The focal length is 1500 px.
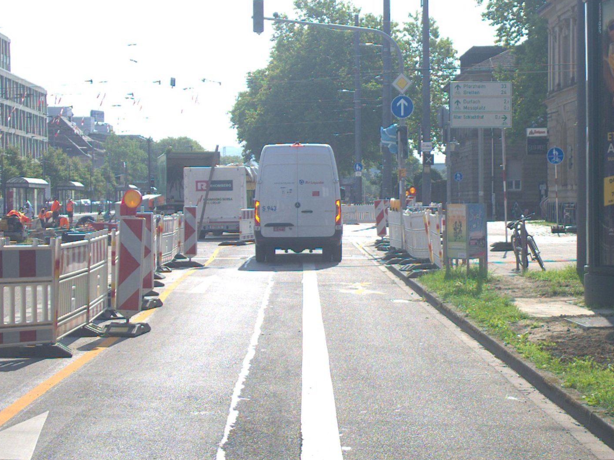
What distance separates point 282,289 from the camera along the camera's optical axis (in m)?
23.6

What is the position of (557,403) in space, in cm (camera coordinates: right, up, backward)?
(191, -131, -1137)

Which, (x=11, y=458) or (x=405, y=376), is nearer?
(x=11, y=458)

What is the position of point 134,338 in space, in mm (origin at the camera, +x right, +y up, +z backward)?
(-1869, -1166, -16237)

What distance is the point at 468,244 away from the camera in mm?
24352

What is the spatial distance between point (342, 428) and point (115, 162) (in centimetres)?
744

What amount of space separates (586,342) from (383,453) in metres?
5.59

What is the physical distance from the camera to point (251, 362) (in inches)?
544

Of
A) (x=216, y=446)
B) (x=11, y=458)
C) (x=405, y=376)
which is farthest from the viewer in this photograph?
(x=405, y=376)

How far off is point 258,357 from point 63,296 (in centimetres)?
192

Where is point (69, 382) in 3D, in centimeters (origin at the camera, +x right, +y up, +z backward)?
(-192, -123, -1212)

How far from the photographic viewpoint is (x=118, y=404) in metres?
10.8

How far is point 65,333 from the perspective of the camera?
1422cm

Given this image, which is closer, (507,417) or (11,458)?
(11,458)

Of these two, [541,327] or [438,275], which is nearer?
[541,327]

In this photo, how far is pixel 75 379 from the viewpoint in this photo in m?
12.3

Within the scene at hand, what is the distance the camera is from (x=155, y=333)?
16.5 metres

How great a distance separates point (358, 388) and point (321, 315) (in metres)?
7.05

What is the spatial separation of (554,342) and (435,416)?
422 centimetres

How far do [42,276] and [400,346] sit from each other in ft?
12.2

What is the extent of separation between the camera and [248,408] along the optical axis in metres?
10.8

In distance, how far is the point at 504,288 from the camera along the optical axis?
869 inches

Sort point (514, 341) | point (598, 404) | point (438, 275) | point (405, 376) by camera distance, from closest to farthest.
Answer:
point (598, 404)
point (405, 376)
point (514, 341)
point (438, 275)
